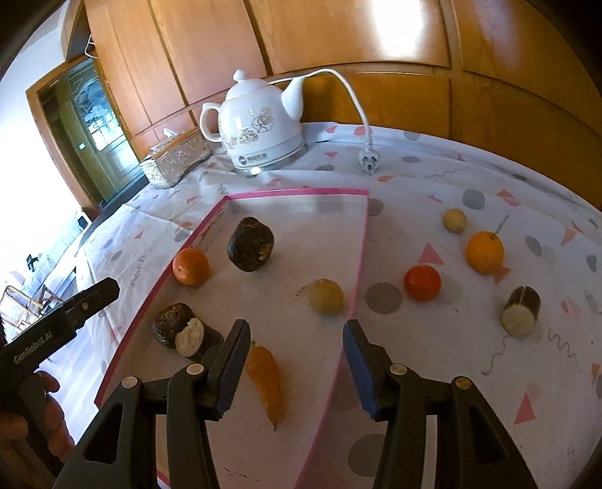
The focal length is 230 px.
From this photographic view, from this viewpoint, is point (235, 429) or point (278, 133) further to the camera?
point (278, 133)

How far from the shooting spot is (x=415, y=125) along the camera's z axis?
1.061ft

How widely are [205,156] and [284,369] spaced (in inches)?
23.30

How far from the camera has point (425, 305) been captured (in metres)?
0.161

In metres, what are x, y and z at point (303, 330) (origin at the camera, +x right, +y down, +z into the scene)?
(0.005, 0.051, 0.170)

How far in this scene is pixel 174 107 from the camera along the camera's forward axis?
62.0cm

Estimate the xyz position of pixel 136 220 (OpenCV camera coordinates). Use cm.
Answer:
(-36.2, -9.5, 43.0)

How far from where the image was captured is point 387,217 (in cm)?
23.2

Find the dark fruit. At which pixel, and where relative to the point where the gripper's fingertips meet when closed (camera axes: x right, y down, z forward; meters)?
[250, 245], offset (-0.040, -0.051, 0.066)

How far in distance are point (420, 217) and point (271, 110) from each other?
0.920ft

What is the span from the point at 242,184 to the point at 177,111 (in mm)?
620

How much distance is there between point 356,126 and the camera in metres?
0.359

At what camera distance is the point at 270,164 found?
379mm

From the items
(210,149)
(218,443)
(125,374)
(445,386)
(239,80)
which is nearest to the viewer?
(445,386)

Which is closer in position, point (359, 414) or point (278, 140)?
point (359, 414)

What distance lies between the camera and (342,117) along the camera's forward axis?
395mm

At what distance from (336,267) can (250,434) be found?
0.501ft

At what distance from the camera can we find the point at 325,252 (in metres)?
0.217

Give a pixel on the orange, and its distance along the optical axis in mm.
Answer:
(190, 266), 207 mm
